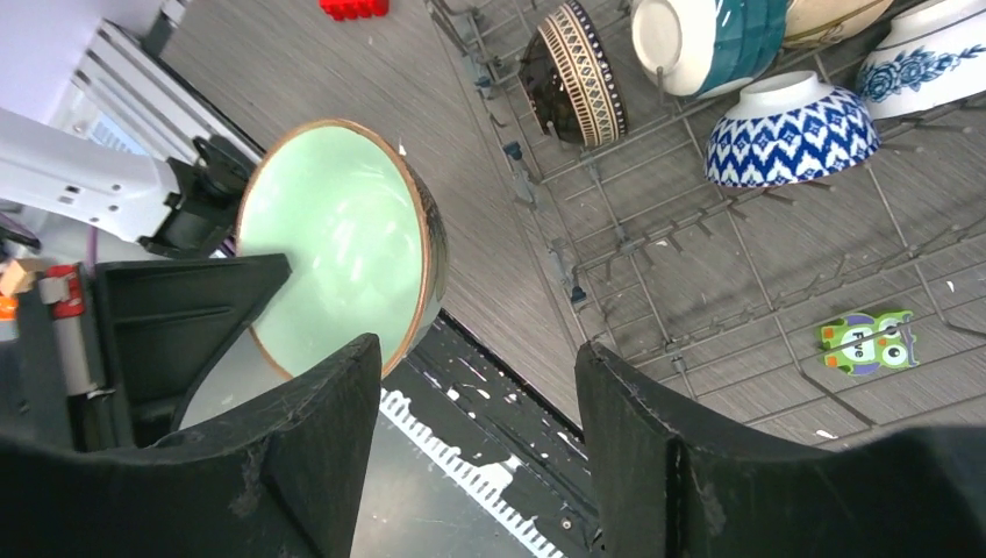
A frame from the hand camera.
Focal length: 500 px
Measure the sideways offset of the mint green bowl at (337, 209) from the jaws. (in cm) Use signs: + is right.
-7.3
What advance is still needed to bring the fingertips level with the blue-white patterned bowl at (795, 134)? (in cm)
20.7
From the wrist camera view, is the blue-white patterned bowl at (795, 134) on the gripper's left side? Answer yes or no.
No.
In gripper-forward terms, how far away is the mint green bowl at (337, 209) from the tips? (in cm)
11.2
